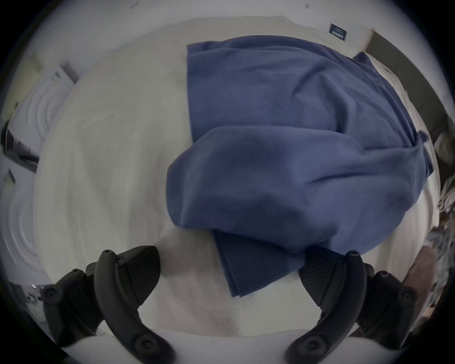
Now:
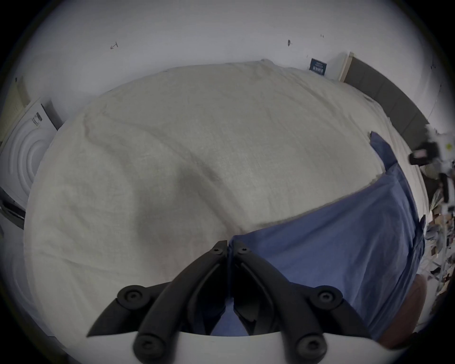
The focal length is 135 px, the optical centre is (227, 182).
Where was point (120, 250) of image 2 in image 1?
[133, 95]
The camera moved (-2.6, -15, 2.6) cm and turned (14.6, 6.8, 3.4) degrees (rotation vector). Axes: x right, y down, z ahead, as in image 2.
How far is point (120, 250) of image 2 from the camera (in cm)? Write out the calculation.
Same point in image 1: (133, 95)
Lens distortion: too large to triangulate
Depth ≈ 10.7 cm
